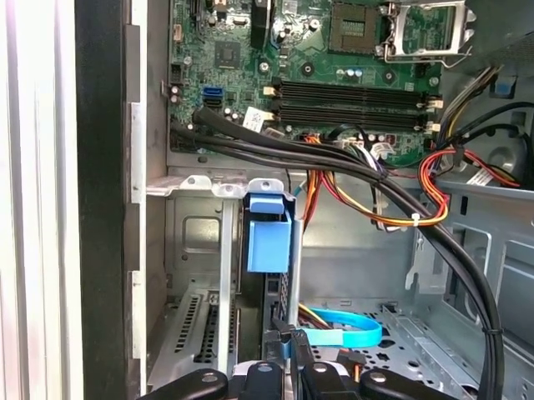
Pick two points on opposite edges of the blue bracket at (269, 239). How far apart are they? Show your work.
True size ≈ 4.0 cm
Edge pixels: (268, 273), (271, 195)
Size in the image = √((271 − 268)² + (273 − 195)²) = 78 px
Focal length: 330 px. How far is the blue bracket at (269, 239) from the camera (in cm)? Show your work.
Distance from the camera = focal length × true size / size in the image = 330 × 4.0 / 78 = 16.9 cm
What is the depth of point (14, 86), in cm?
29.0
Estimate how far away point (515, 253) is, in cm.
24.2
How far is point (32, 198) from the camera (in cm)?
30.4
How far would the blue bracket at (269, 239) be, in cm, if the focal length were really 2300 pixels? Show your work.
Distance from the camera = focal length × true size / size in the image = 2300 × 4.0 / 78 = 117.9 cm
